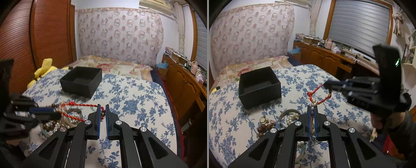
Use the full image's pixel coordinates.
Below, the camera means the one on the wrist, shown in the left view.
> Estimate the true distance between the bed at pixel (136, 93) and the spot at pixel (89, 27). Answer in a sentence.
The distance of the bed at pixel (136, 93) from the spot at pixel (89, 27) is about 223.1 centimetres.
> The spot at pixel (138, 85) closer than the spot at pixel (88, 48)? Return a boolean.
True
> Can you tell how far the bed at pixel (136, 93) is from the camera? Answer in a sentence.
From the viewpoint of this photo, the bed at pixel (136, 93) is 28.9 centimetres away.
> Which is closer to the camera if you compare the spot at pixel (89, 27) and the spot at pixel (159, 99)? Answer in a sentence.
In this photo, of the spot at pixel (89, 27) and the spot at pixel (159, 99), the one closer to the camera is the spot at pixel (159, 99).
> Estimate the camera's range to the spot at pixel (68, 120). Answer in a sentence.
The depth of the spot at pixel (68, 120) is 17.5 centimetres.
